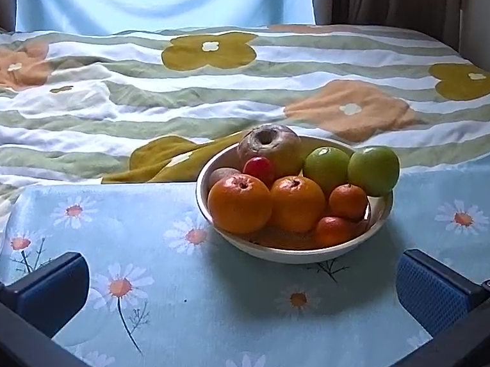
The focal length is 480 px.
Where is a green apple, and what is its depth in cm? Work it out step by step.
Position in the image: (371, 167)
Edge pixels: (374, 146), (374, 196)
Span in the image = 196 - 146 = 50 px
True span ≈ 4.8 cm
Distance = focal length × true span / span in the image = 480 × 4.8 / 50 = 46.1 cm
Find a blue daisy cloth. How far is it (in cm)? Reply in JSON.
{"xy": [179, 309], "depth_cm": 39.0}
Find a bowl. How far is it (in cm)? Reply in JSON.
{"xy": [378, 211], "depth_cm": 45.9}
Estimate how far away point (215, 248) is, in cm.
45.3
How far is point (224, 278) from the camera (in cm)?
42.2
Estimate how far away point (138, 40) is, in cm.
136.7
